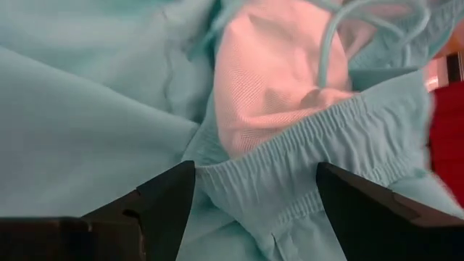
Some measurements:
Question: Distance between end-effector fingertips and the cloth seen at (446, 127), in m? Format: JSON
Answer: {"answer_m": 0.324}

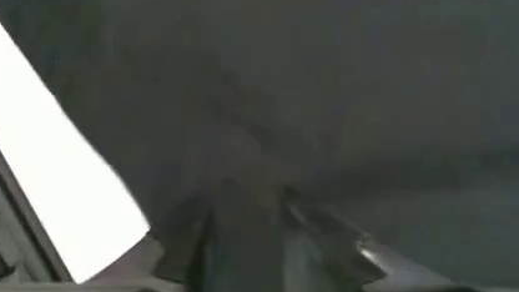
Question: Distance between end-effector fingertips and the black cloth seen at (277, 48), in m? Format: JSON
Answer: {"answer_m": 0.059}

